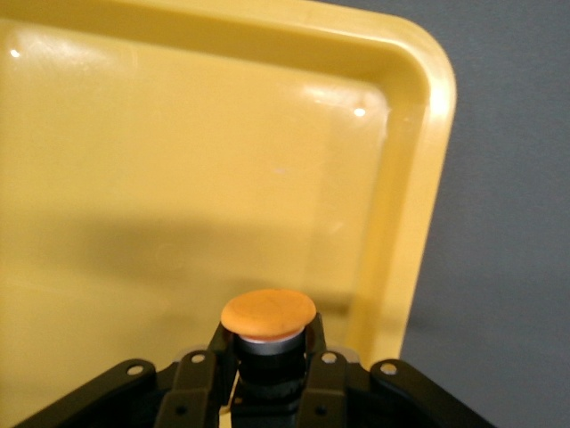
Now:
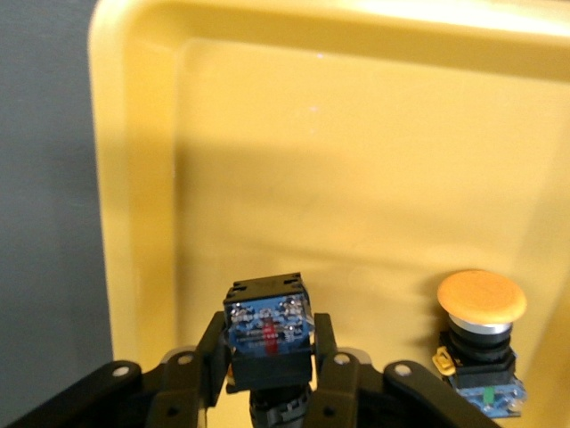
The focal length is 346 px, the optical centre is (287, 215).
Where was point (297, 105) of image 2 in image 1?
[101, 84]
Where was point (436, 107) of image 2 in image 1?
[224, 90]
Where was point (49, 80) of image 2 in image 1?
out of view
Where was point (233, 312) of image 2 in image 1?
moved
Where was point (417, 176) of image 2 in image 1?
[212, 151]
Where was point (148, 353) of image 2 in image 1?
out of view
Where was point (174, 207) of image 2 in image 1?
out of view
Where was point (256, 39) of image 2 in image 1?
[61, 22]
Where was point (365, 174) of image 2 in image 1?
[166, 149]
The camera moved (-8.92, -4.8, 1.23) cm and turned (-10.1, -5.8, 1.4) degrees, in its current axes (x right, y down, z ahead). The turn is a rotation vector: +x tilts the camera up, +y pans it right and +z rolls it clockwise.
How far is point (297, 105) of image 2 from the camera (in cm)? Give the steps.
In image 1: (101, 84)
Lens distortion: small
With the camera's turn undone = (101, 84) rotated by (10.1, 5.8, -1.4) degrees = (127, 22)
Parallax in x = 127 − 297 = -170 px
Pixels from centre = 127 − 287 = -160 px
Depth = (focal length × move right − pixels from centre × move ahead) ÷ parallax = (346 × (-8.92) − (-160) × 1.23) ÷ (-170) = (-3086.32 − (-196.8)) ÷ (-170) = -2889.52 ÷ (-170) = 17.0 cm
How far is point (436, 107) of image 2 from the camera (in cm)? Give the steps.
In image 1: (224, 90)
Lens distortion: small
With the camera's turn undone = (224, 90) rotated by (10.1, 5.8, -1.4) degrees = (252, 19)
Parallax in x = 252 − 436 = -184 px
Pixels from centre = 252 − 287 = -35 px
Depth = (focal length × move right − pixels from centre × move ahead) ÷ parallax = (346 × (-8.92) − (-35) × 1.23) ÷ (-184) = (-3086.32 − (-43.05)) ÷ (-184) = -3043.27 ÷ (-184) = 16.5 cm
